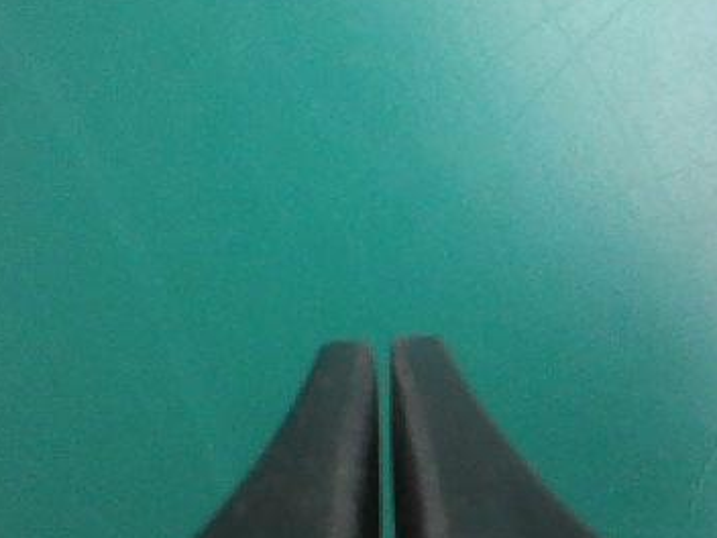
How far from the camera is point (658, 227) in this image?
0.272 m

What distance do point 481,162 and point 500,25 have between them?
0.040 m

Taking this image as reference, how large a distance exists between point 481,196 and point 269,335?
7.6 cm

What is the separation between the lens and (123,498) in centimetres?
31.9

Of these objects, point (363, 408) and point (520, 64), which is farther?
point (520, 64)

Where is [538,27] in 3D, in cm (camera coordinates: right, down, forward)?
(5.2, -6.9, 28.1)

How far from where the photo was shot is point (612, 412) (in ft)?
0.903

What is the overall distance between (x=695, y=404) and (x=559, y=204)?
0.063m

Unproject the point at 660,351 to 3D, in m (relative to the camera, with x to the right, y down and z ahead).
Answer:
(0.080, 0.022, 0.272)

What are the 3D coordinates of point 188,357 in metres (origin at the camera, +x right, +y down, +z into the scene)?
(-0.052, 0.027, 0.314)

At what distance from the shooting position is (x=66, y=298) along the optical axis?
32.7 cm

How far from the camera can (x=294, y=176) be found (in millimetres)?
304

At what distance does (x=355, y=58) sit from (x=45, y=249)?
11.9cm

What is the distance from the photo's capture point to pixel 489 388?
28.5 cm

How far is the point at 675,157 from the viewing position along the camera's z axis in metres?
0.270

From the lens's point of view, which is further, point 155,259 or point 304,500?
point 155,259

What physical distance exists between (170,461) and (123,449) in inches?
0.64

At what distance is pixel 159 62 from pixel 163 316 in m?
0.081

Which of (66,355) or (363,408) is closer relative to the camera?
(363,408)

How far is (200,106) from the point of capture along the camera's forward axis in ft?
1.029

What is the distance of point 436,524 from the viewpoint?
0.081 metres
